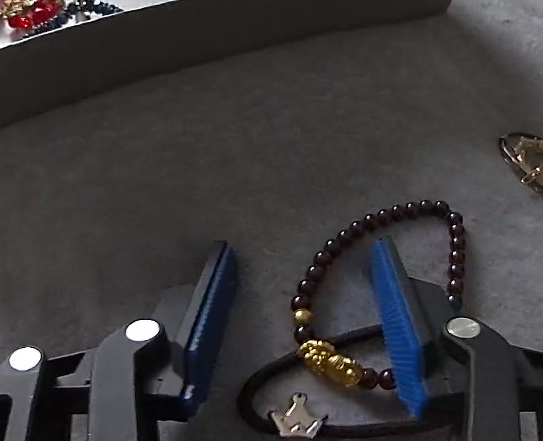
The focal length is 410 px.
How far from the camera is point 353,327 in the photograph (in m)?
0.114

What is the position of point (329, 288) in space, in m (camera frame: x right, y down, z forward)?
(0.017, 0.021, 0.121)

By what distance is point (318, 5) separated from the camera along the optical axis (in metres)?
0.172

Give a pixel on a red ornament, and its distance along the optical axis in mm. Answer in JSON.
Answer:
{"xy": [29, 4], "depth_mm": 172}

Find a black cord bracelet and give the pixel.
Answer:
(298,417)

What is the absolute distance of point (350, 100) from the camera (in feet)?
0.554

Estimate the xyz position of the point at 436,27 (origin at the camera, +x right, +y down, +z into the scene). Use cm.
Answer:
(9.9, -11.4, 21.3)

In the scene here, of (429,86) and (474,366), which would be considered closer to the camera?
(474,366)

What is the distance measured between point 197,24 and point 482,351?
15.0 centimetres

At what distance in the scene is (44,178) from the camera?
0.132 m

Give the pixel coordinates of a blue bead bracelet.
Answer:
[92,8]

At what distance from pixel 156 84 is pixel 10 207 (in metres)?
0.079

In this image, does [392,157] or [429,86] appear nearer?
[392,157]

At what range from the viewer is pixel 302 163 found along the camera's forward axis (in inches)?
5.82

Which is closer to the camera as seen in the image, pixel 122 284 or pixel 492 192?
pixel 122 284

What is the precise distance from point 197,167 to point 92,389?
9.1cm

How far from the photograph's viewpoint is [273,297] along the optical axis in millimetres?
119

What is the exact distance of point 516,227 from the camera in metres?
0.139

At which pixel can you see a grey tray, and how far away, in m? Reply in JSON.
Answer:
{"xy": [186, 38], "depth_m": 0.154}

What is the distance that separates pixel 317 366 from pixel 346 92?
119 millimetres

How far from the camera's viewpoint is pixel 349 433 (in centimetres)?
9.1
